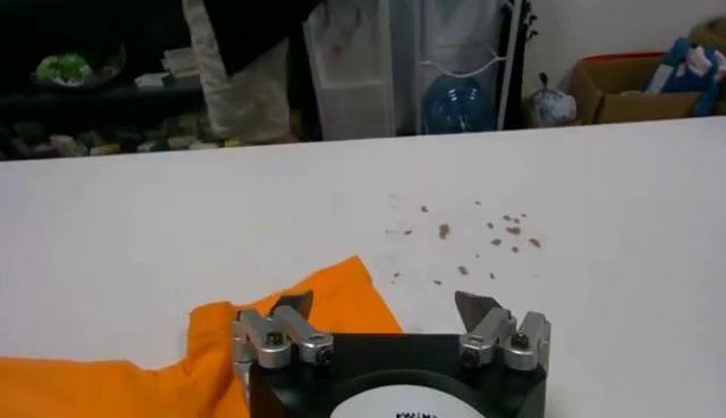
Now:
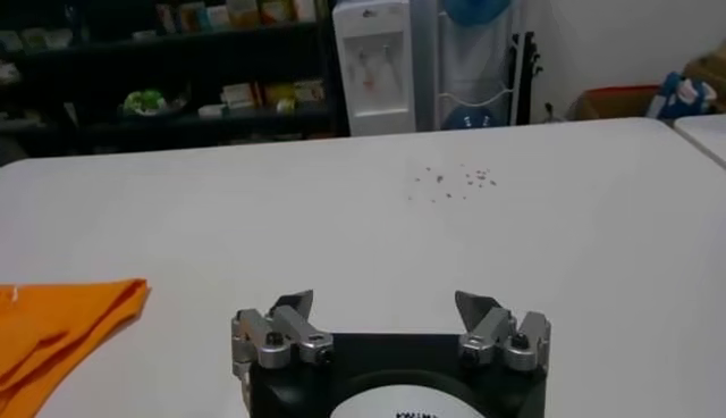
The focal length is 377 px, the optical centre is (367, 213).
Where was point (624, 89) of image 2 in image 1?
[625, 56]
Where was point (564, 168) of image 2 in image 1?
[649, 216]
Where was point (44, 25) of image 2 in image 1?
out of view
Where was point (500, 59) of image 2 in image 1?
[490, 19]
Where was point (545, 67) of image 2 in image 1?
[539, 30]
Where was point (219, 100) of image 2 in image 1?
[160, 67]
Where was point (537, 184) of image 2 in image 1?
[612, 250]
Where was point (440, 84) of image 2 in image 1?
[421, 49]
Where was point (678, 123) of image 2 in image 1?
out of view
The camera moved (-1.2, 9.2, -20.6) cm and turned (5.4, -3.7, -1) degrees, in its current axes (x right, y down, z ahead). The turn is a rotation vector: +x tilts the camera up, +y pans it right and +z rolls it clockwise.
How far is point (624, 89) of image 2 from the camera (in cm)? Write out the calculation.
Same point in image 1: (625, 56)
Lens distortion: small
Corrected for the turn = (625, 56) rotated by (-5.4, 3.7, 1) degrees = (655, 95)
Disparity in x = 655 - 624 = 31 px
Pixels from centre = 655 - 367 = 288 px
Depth = (focal length * move right - pixels from centre * move ahead) / disparity = (377 * (-1.2) - 288 * (-20.6)) / 31 = (-452.4 - (-5932.8)) / 31 = 5480.4 / 31 = 176.8 cm
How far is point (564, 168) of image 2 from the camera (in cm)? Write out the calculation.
Same point in image 1: (649, 216)
Lens distortion: small
Corrected for the turn = (649, 216) rotated by (-5.4, 3.7, 1) degrees = (690, 258)
Disparity in x = 690 - 564 = 126 px
Pixels from centre = 690 - 367 = 323 px
Depth = (focal length * move right - pixels from centre * move ahead) / disparity = (377 * (-1.2) - 323 * (-20.6)) / 126 = (-452.4 - (-6653.8)) / 126 = 6201.4 / 126 = 49.2 cm
